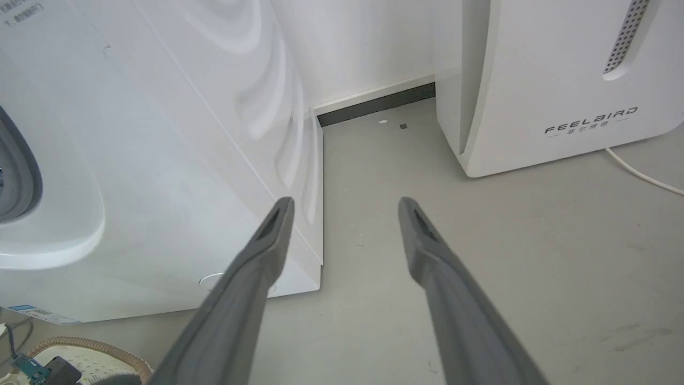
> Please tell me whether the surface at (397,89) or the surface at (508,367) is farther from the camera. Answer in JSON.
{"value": "surface at (397,89)"}
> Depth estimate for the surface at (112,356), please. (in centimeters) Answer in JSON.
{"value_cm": 32.9}
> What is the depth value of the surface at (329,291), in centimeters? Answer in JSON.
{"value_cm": 46.0}
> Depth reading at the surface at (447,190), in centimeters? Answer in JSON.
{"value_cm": 52.7}
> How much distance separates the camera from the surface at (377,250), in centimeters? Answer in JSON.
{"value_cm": 48.6}
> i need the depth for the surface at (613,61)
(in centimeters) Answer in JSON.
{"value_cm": 32.7}
